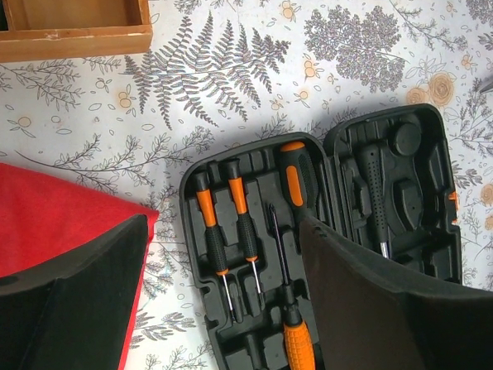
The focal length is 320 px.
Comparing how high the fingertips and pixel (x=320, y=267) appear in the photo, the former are higher.
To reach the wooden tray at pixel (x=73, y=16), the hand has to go left.
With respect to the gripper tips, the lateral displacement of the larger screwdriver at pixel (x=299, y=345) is 70mm right.
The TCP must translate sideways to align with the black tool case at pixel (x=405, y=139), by 191mm right.
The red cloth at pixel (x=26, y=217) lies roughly 173mm from the fingertips.
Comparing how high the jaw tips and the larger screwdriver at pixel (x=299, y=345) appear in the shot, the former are higher.
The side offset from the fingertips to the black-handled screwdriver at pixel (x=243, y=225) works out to 15mm right.
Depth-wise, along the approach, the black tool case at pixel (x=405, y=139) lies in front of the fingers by 170mm.
